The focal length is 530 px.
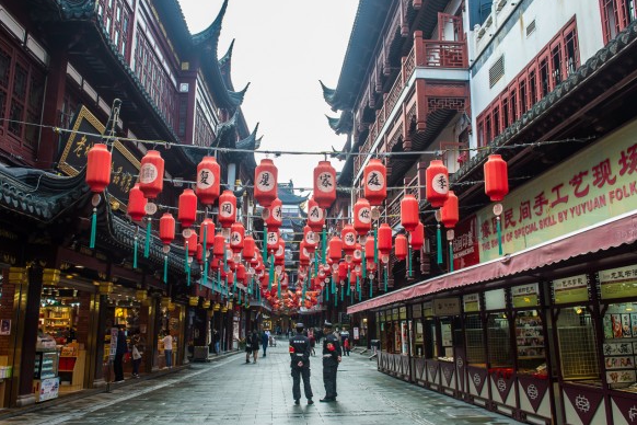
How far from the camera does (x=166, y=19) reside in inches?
903

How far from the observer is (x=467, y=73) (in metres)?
18.0

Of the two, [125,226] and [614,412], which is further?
[125,226]

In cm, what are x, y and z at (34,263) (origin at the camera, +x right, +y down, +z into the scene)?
(-636, 114, 1169)

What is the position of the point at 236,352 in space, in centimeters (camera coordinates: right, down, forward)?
(-668, 1143, 4283)

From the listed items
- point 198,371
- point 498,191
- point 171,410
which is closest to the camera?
point 498,191

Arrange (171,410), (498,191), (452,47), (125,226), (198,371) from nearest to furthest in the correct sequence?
(498,191) < (171,410) < (125,226) < (452,47) < (198,371)

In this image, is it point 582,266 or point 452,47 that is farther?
point 452,47

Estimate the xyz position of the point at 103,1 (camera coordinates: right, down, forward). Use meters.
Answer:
(-6.36, -6.22, 15.55)

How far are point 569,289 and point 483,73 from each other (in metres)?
10.1

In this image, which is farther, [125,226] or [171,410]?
[125,226]

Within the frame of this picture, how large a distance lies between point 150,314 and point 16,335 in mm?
9984

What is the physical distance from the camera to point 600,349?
7.69 metres

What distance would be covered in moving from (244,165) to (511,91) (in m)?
31.7

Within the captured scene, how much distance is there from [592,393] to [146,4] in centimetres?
1940

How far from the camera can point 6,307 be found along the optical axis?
11264 millimetres

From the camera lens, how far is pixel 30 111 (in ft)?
39.1

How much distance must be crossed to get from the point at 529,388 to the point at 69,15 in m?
12.3

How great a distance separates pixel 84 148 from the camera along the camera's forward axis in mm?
13201

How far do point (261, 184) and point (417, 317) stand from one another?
8.41 metres

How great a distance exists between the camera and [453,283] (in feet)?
37.1

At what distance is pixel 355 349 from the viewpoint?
4255 centimetres

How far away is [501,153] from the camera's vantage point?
12.0 metres
